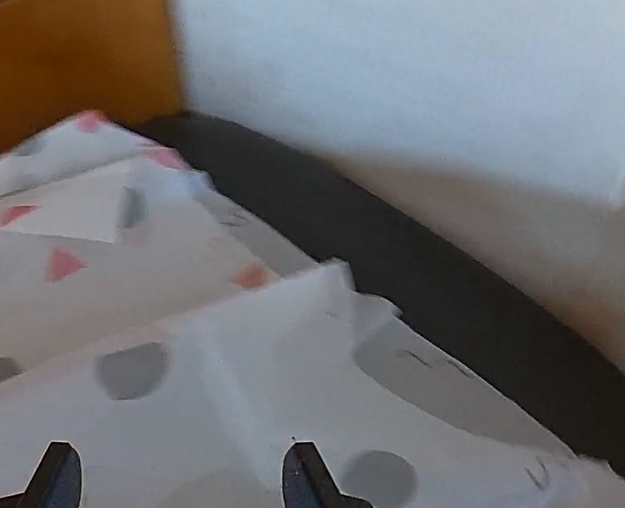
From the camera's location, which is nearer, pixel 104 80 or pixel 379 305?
pixel 379 305

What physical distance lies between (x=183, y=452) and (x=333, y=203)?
22.2 cm

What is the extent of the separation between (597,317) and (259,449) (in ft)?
0.815

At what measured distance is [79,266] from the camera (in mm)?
284

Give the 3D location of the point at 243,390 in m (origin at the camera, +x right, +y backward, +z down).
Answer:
(-0.027, -0.194, 0.055)

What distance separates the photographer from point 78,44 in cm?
37.8

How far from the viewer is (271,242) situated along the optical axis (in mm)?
327

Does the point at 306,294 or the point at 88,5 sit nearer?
the point at 306,294

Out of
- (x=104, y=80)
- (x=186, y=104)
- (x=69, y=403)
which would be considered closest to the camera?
(x=69, y=403)

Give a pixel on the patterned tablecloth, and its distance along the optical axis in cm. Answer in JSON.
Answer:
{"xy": [110, 402], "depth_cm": 18.5}

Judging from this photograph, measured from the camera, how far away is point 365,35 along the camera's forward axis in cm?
33.3

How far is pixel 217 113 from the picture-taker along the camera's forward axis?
500mm

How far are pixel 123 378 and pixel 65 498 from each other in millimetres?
104

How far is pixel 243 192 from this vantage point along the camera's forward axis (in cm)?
36.5

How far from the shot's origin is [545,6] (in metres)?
0.236

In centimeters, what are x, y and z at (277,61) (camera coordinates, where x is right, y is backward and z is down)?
(-2.2, -40.4, -16.5)

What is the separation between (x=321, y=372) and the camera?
23.0 centimetres

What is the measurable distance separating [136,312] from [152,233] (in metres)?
0.064
